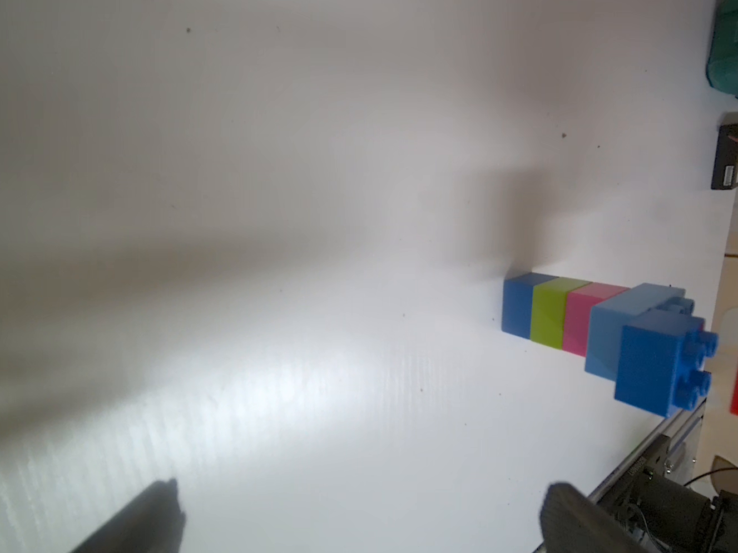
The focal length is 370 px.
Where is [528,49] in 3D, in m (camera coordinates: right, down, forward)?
(0.087, -0.116, 0.209)

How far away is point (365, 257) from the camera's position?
0.534 ft

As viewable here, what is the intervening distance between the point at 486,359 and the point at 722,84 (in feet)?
1.278

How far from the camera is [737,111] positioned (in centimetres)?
46.0

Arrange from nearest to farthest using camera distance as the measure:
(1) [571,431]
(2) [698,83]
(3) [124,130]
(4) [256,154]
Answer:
(3) [124,130] → (4) [256,154] → (1) [571,431] → (2) [698,83]

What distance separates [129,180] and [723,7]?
20.46 inches

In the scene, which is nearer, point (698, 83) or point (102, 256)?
point (102, 256)

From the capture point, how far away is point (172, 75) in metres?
0.111

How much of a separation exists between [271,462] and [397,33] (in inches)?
6.82

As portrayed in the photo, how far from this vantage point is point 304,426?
157 millimetres

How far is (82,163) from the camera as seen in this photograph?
0.102 metres

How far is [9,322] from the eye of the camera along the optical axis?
97mm

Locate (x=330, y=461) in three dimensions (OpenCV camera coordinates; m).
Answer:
(-0.018, 0.080, 0.169)

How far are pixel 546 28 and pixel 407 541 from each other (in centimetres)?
28.4

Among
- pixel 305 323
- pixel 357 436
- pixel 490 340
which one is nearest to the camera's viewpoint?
pixel 305 323

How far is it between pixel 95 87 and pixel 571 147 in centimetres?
25.7

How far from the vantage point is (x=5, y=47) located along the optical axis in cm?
9.0

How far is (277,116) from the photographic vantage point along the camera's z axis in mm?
132

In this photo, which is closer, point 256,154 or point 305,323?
point 256,154

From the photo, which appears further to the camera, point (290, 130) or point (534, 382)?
point (534, 382)

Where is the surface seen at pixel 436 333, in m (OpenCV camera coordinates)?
(0.036, 0.029, 0.198)

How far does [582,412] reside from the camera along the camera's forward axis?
0.328 m

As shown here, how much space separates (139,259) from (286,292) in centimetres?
5.0
